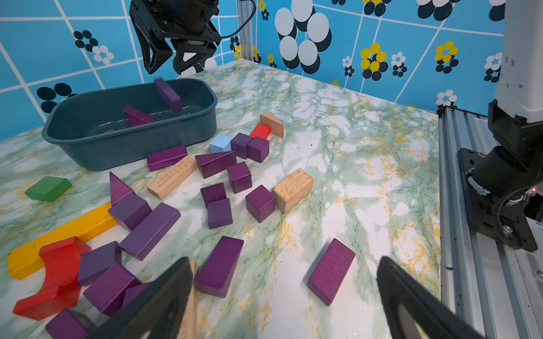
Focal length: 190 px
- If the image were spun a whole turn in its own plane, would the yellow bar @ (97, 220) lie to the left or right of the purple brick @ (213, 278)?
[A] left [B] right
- [A] left
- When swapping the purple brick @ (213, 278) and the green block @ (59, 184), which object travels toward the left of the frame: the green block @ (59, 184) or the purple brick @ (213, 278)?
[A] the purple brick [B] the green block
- [A] the purple brick
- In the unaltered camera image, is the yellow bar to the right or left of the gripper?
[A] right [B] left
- [B] left
